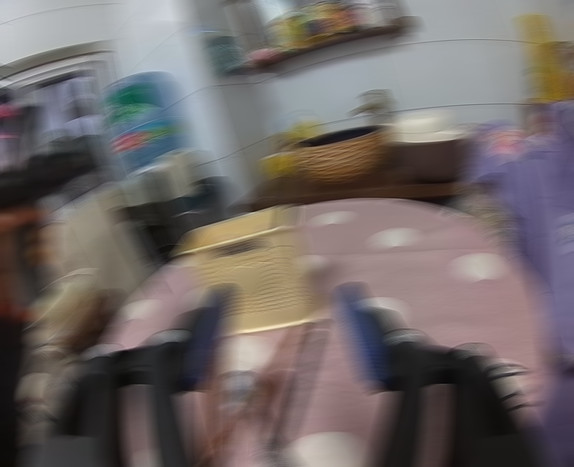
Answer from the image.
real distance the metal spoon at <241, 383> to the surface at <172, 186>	0.788 metres
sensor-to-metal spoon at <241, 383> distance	0.251 metres
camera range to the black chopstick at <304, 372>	0.258 metres
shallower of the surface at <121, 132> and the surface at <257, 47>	the surface at <121, 132>
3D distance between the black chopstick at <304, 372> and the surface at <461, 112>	1.129 metres
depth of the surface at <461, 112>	0.780 metres
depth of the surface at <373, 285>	0.358 metres
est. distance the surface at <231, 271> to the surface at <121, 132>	0.877 metres
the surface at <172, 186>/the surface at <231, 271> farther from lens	the surface at <172, 186>
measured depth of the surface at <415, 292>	0.314 metres
